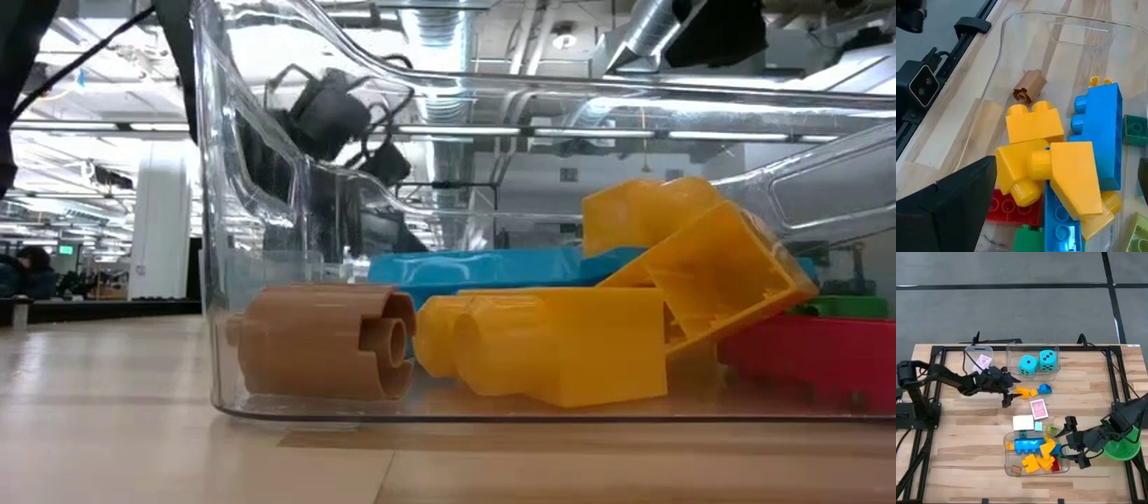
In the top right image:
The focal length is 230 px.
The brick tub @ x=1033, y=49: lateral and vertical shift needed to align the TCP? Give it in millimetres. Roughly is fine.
Left 34 mm and up 44 mm.
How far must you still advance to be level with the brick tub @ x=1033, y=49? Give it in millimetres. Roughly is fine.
313 mm.
